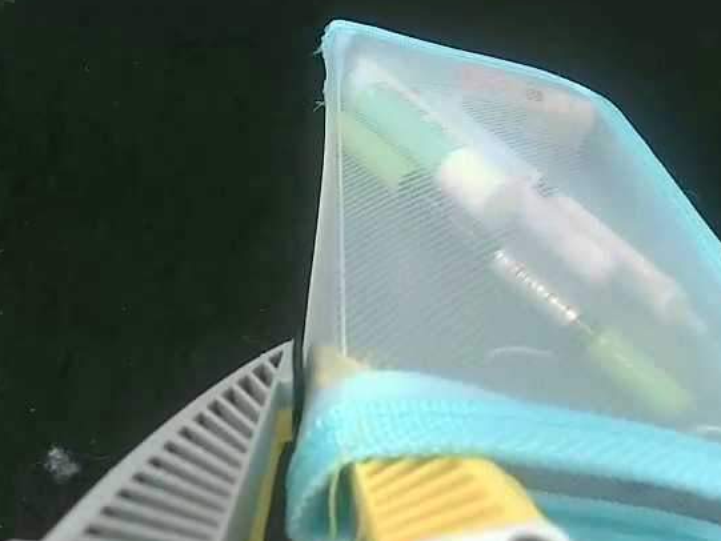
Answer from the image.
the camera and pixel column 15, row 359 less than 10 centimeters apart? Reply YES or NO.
NO

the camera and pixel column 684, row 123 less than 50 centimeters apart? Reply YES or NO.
YES

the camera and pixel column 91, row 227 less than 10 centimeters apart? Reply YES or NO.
NO

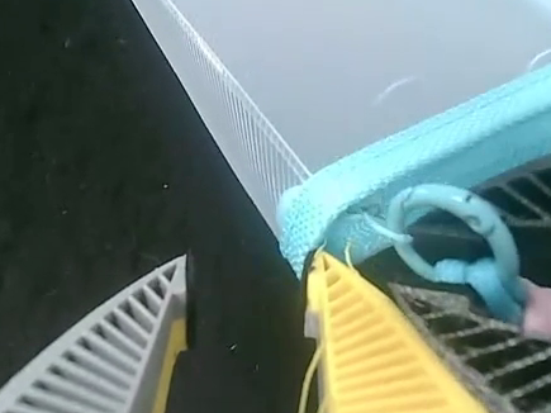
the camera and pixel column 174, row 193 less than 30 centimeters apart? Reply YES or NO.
YES

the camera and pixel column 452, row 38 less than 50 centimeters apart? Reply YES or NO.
YES

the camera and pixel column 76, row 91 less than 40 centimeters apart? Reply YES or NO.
YES

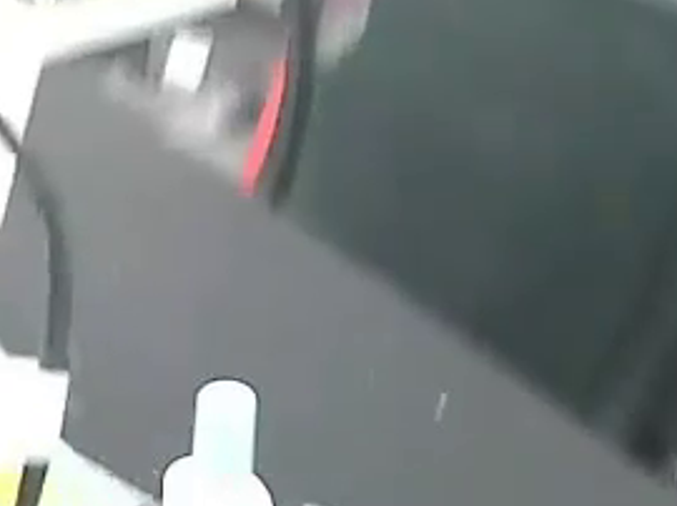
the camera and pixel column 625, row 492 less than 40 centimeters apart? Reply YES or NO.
NO

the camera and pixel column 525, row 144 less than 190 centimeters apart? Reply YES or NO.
YES

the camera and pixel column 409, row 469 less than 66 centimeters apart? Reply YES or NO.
YES

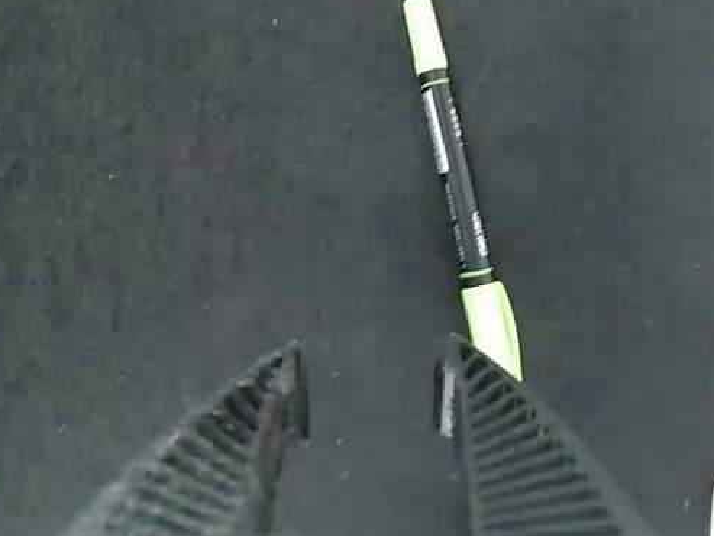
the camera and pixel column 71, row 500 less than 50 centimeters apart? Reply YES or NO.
YES

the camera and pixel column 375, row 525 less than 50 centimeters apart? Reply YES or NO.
YES

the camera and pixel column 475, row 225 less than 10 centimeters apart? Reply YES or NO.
NO

